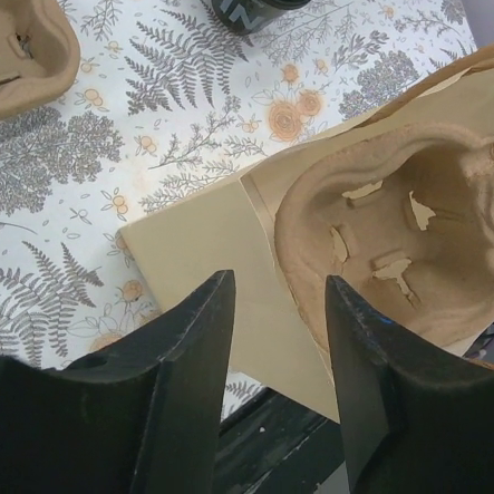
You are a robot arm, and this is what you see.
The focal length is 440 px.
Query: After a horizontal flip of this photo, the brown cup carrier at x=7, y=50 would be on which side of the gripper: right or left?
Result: right
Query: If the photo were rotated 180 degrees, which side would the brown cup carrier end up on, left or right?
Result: right
